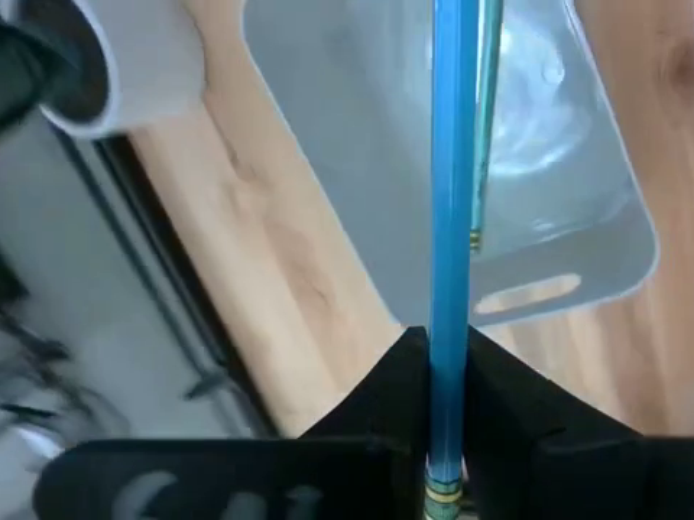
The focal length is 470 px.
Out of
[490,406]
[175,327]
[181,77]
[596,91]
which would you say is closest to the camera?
[490,406]

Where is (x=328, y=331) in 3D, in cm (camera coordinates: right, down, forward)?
(-1.4, 6.1, 40.1)

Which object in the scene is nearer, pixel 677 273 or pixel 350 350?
pixel 677 273

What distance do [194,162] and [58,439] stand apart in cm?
298.1

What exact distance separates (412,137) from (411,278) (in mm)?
88

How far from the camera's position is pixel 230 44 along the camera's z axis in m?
0.33

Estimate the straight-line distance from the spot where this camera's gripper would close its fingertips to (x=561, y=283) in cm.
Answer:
15.8

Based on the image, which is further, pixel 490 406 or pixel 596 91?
pixel 596 91

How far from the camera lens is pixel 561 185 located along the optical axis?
26.1 centimetres

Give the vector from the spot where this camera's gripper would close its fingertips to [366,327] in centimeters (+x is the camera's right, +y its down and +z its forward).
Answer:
(-0.4, 3.4, 27.2)

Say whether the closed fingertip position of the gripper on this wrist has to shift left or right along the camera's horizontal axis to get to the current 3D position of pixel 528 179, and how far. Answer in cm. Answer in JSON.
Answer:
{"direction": "right", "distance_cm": 8.6}

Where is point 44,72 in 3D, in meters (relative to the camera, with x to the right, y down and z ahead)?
(-0.166, -0.103, 0.276)

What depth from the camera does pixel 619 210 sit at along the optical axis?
0.25 m

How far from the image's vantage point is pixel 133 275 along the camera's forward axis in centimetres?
47.5

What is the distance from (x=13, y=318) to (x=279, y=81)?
2708mm

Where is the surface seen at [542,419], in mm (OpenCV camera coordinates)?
(26, 21, 60)

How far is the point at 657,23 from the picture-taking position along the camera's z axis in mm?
211

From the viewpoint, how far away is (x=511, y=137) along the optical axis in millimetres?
264

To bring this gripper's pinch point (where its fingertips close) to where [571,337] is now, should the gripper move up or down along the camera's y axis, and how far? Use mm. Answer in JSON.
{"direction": "down", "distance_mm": 31}

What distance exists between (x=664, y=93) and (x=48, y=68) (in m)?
0.33

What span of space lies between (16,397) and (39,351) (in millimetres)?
587

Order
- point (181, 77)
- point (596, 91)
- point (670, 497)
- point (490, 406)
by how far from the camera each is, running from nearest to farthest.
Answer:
point (670, 497), point (490, 406), point (596, 91), point (181, 77)

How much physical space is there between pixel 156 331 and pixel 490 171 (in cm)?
38.3

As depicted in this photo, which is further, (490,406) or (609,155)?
(609,155)

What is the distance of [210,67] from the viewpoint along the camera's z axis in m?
0.34

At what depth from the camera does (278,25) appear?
235 millimetres

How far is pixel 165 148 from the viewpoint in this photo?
1.309 ft
